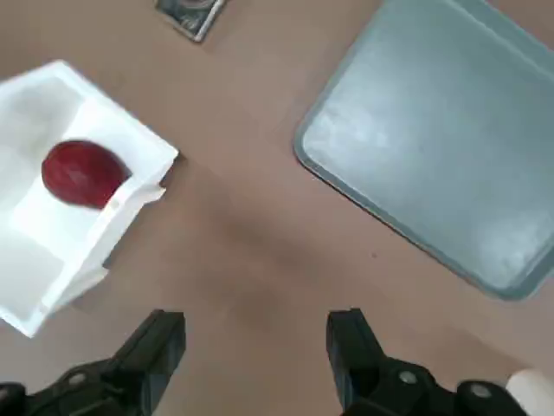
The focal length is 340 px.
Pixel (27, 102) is 7.7 cm above the table.
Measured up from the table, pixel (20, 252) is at 3.1 cm.
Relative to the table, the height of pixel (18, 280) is 7.1 cm.
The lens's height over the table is 41.0 cm.
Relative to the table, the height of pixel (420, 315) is 0.0 cm.
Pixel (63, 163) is 7.2 cm above the table.
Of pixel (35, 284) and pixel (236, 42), pixel (35, 284) is higher.
